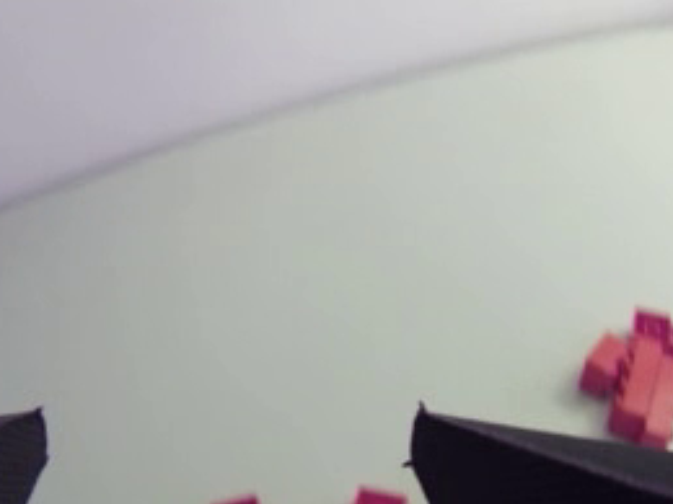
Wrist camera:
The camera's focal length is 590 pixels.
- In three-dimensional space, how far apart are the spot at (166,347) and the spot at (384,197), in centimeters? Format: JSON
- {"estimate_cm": 26.1}
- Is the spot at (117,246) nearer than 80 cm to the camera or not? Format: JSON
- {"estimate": true}
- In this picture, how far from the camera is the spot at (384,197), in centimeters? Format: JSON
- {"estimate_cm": 59.2}
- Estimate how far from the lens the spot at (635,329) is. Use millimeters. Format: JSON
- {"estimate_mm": 390}
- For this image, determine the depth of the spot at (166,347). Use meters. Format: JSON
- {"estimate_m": 0.479}
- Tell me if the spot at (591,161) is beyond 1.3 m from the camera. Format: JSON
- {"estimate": false}
